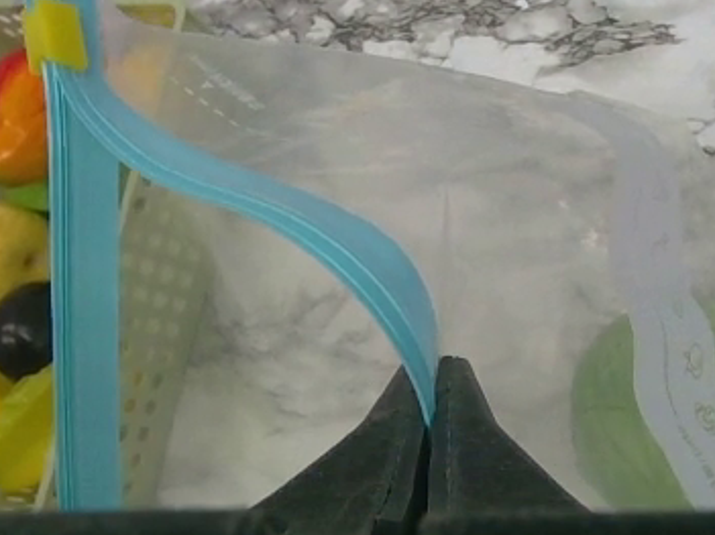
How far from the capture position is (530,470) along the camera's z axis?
0.090 meters

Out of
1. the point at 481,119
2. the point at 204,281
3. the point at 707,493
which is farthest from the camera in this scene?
the point at 204,281

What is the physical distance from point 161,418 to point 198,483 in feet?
0.140

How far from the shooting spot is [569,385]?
0.361 metres

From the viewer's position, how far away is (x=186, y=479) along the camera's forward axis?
1.533ft

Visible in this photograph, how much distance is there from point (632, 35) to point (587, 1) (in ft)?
0.112

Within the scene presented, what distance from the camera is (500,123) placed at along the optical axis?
415 millimetres

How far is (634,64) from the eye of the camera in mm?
388

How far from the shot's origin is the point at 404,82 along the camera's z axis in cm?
45.7

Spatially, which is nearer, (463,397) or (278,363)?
(463,397)

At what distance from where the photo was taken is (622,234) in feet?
1.196

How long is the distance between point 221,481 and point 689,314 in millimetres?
268

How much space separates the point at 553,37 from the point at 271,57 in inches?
6.98

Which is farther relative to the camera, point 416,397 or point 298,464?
point 298,464

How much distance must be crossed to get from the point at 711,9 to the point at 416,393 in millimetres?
332

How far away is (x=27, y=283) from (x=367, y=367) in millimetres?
218

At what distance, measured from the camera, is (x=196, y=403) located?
18.78 inches

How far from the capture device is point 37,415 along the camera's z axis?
447 millimetres

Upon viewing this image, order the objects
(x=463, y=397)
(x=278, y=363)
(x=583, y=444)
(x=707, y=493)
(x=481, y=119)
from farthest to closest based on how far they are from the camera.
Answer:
(x=278, y=363) > (x=481, y=119) > (x=583, y=444) > (x=707, y=493) > (x=463, y=397)

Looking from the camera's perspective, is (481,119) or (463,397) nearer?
(463,397)

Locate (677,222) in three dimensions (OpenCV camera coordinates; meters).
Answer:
(0.148, -0.021, 0.354)

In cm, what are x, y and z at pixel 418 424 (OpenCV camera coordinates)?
(0.9, 2.2, 11.0)

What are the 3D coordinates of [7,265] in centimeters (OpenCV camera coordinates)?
(-20.5, -0.1, 50.6)
